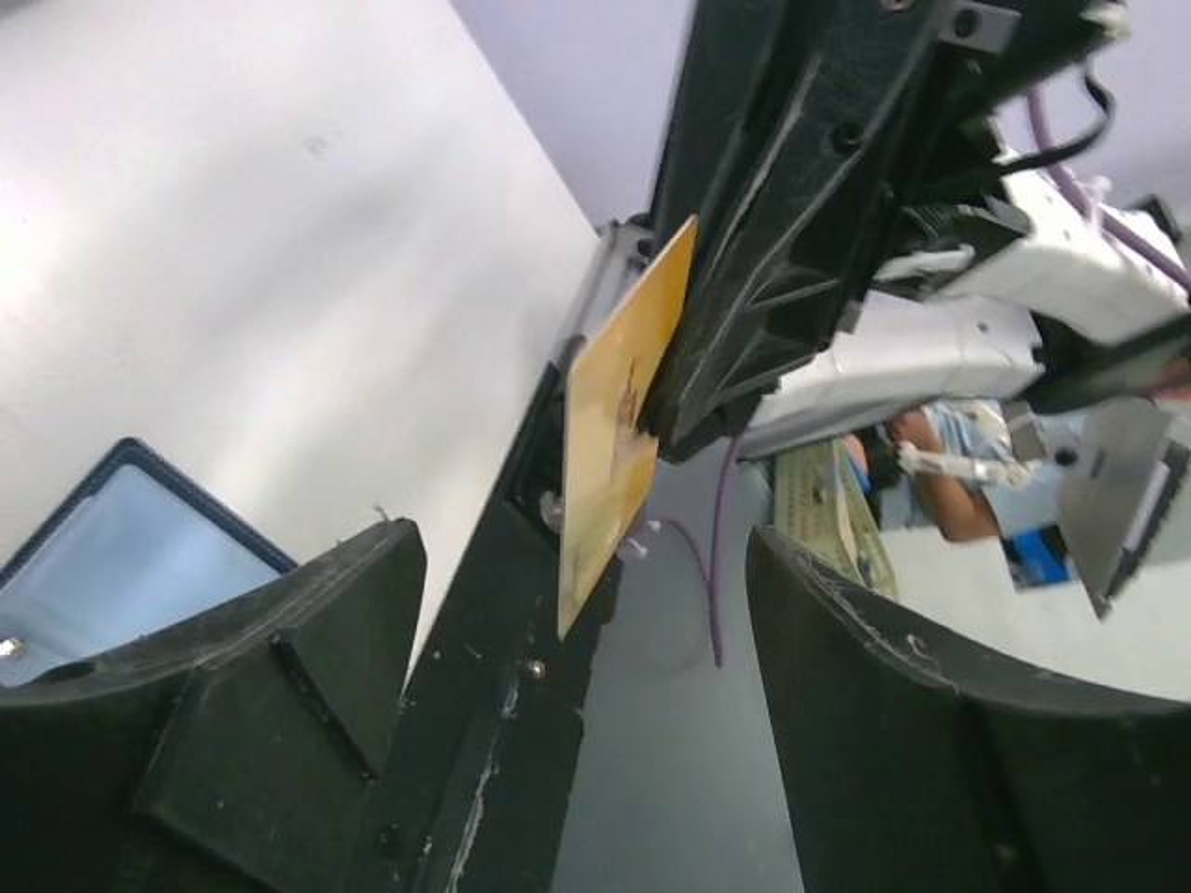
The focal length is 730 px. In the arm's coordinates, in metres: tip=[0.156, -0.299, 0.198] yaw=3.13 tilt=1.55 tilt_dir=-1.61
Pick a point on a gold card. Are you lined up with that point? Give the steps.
Gold card: at (609, 460)
Where the gripper would land if lowered vertically: (105, 694)
Gap right in the picture ~ 0.003 m
Gap up in the picture ~ 0.019 m
Picture right, in the arm's axes = (cos(yaw), sin(yaw)) = (cos(3.13), sin(3.13)) = (-1.000, 0.012)
Picture up, in the arm's axes = (-sin(yaw), cos(yaw)) = (-0.012, -1.000)
Move = gap right * picture right + gap up * picture up = 0.003 * (-1.000, 0.012) + 0.019 * (-0.012, -1.000) = (-0.003, -0.019) m
Goal = tip + move = (0.156, -0.299) + (-0.003, -0.019) = (0.153, -0.318) m
Distance to move = sqrt((-0.003)**2 + (-0.019)**2) = 0.019 m
Lined up (within 0.02 m)? 0.019 < 0.02, so yes
